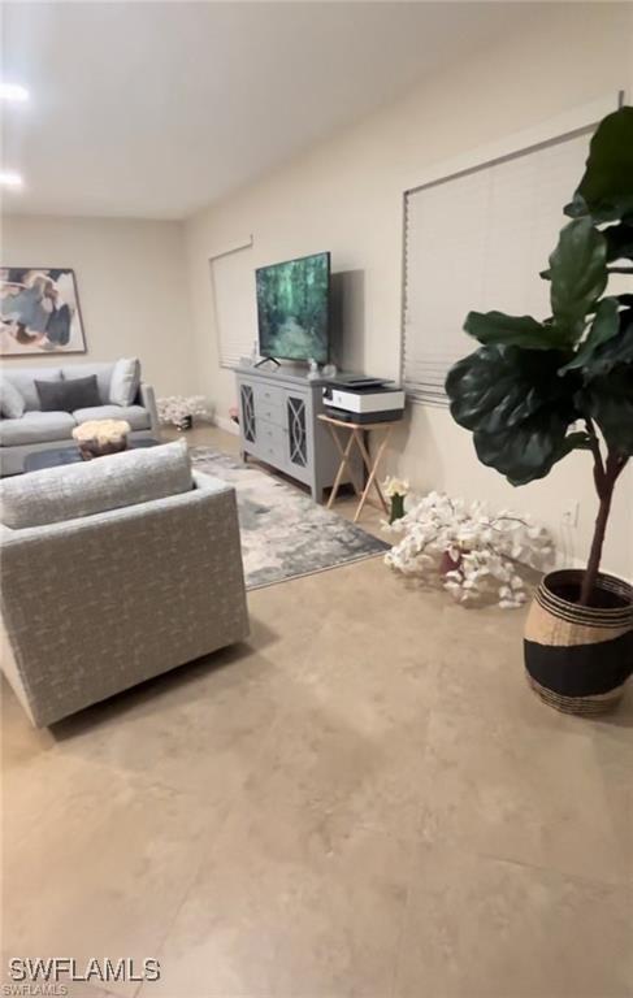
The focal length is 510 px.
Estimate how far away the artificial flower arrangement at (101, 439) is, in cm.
289.3
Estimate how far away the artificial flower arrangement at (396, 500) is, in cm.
294.9
